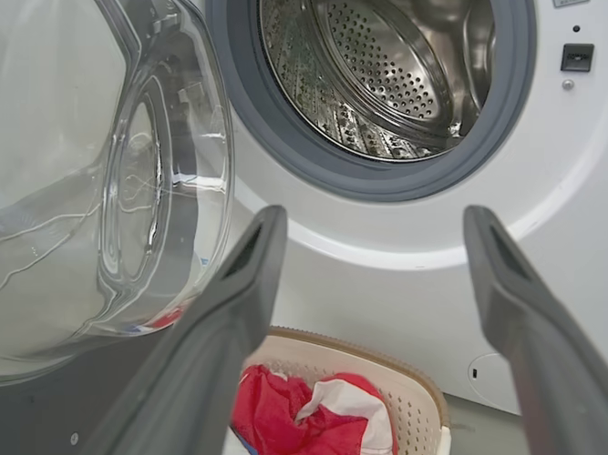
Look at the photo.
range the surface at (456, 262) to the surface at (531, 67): 0.22 m
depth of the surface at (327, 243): 0.57 m
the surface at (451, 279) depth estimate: 0.49 m
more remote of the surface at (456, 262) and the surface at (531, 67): the surface at (456, 262)
